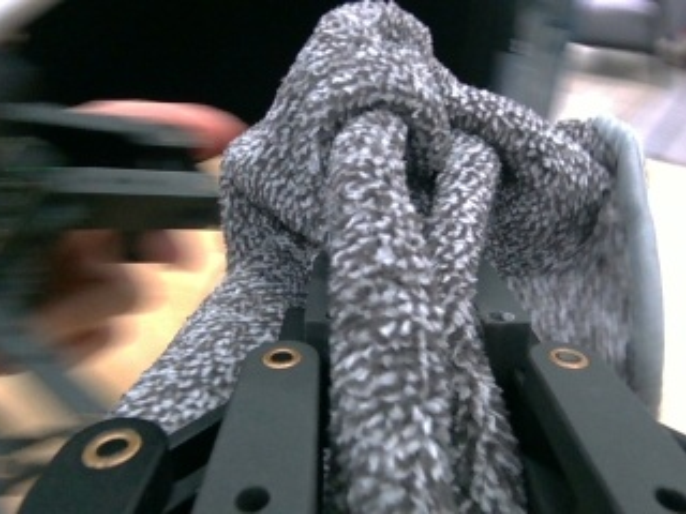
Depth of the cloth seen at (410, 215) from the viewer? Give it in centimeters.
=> 7.8 cm
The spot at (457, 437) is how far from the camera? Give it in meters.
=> 0.067 m
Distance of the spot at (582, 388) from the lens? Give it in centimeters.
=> 6.2 cm
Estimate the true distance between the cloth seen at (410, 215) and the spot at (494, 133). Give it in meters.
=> 0.033 m
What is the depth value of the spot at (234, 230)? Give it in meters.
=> 0.112 m
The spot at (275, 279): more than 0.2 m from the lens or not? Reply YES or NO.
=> NO
